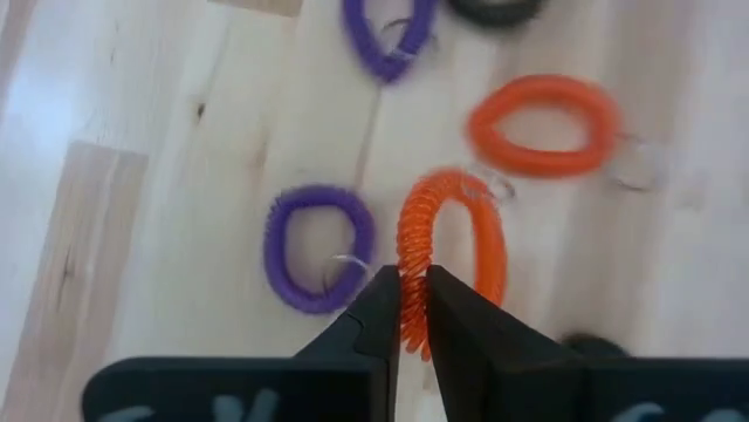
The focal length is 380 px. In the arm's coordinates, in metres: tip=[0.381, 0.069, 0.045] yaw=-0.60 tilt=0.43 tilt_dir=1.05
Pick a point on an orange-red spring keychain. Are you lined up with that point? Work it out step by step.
Orange-red spring keychain: pixel (451, 251)
Spot straight below the gripper: (407, 265)
Gap right in the picture ≈ 0.018 m
Gap up in the picture ≈ 0.006 m
Picture right, in the arm's axes = (cos(yaw), sin(yaw)) = (cos(-0.60), sin(-0.60)) = (0.825, -0.565)
Picture up, in the arm's axes = (-sin(yaw), cos(yaw)) = (0.565, 0.825)
Move = gap right × picture right + gap up × picture up = 0.018 × (0.825, -0.565) + 0.006 × (0.565, 0.825) = (0.018, -0.005) m
New position = tip + move = (0.381, 0.069) + (0.018, -0.005) = (0.399, 0.064) m
Length of the move = √(0.018² + (-0.005)²) = 0.019 m
Lined up (within 0.02 m)? 0.019 < 0.02, so yes
